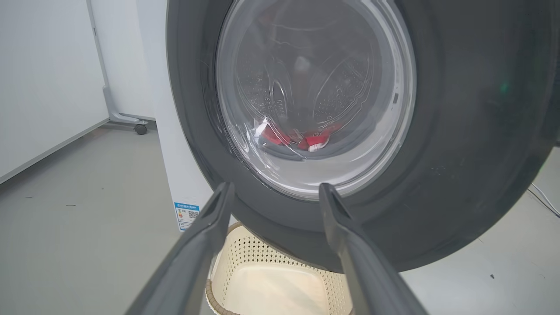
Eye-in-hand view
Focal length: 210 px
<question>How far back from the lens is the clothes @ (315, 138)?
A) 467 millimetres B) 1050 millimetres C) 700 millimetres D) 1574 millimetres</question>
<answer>A)</answer>
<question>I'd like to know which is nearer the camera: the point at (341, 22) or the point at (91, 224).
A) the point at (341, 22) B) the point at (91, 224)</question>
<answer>A)</answer>
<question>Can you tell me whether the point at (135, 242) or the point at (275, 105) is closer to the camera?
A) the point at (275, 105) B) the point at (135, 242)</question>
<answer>A)</answer>
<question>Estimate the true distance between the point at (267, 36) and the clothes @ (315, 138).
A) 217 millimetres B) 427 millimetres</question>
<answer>A)</answer>
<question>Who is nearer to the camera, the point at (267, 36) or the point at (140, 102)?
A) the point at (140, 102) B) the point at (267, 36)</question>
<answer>B)</answer>
